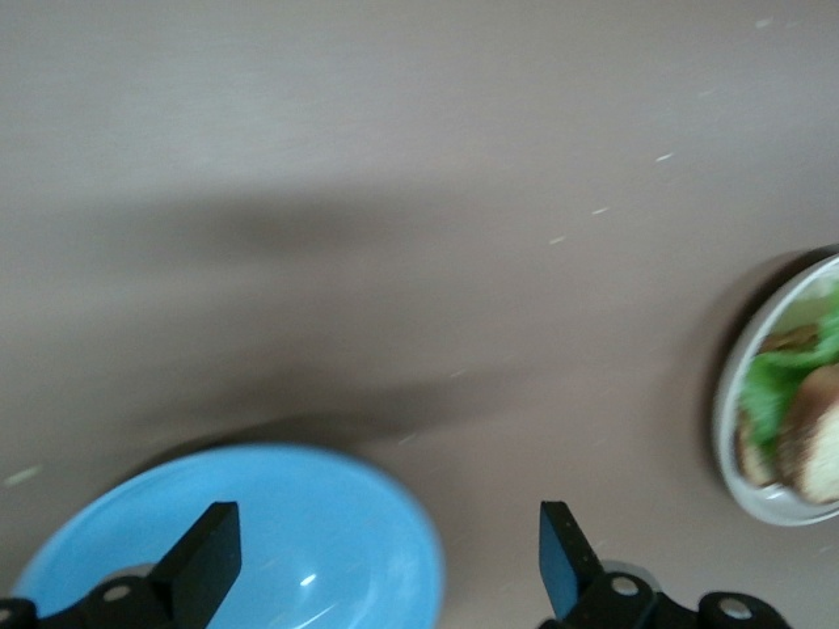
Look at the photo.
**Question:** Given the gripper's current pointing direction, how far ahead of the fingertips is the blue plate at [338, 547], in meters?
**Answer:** 0.112

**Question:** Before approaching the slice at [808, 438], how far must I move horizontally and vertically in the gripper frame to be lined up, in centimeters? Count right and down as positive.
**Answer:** [+25.2, +2.6]

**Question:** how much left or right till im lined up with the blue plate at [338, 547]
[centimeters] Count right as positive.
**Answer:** -3.7

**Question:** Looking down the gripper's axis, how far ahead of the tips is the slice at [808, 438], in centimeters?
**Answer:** 15.2

